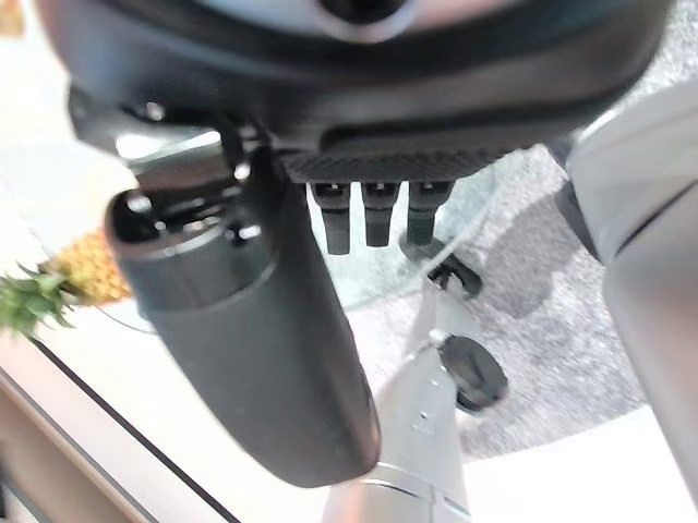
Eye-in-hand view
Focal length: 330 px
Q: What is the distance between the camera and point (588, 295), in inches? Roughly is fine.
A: 23 in
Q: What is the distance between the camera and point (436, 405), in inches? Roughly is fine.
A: 12 in
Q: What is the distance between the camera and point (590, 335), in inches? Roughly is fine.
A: 24 in
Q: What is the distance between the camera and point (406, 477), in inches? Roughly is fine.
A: 9 in
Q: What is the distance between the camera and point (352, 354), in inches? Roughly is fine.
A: 3 in
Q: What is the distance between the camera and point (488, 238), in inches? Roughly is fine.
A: 24 in
